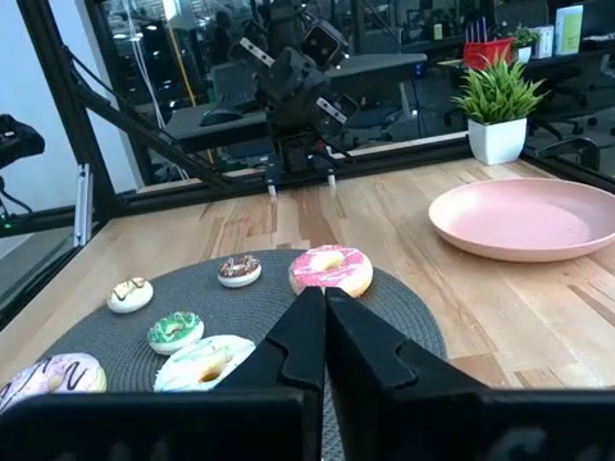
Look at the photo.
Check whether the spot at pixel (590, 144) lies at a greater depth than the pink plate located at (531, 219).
yes

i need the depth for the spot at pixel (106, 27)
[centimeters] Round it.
282 centimeters

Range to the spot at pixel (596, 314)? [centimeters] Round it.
34 centimeters

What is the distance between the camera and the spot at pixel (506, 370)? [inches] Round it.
12 inches

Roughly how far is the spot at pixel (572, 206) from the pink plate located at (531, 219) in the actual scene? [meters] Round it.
0.05 meters

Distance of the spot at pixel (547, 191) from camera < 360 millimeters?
no

